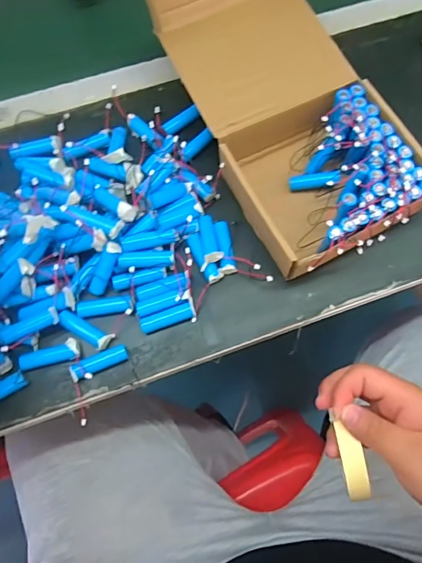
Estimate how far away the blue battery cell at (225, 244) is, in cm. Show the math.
Endpoints: (220, 221), (229, 275)
Real size ≈ 5.2 cm
Size in the image = sqrt((229 - 220)^2 + (275 - 221)^2) = 55 px
Focal length ≈ 440 px
Distance = focal length * real size / size in the image = 440 * 5.2 / 55 = 41.6 cm
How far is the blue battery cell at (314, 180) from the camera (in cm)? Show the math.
Endpoints: (288, 184), (341, 178)
Real size ≈ 5.3 cm
Size in the image = sqrt((341 - 288)^2 + (184 - 178)^2) = 53 px
Distance = focal length * real size / size in the image = 440 * 5.3 / 53 = 44.0 cm
